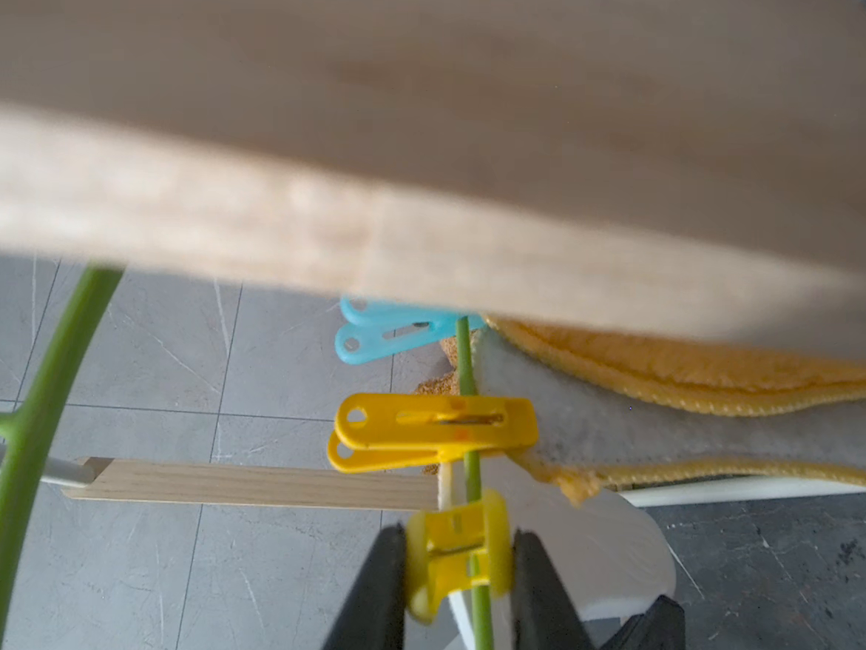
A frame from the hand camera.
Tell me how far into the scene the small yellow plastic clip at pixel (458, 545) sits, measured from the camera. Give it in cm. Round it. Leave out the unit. 11
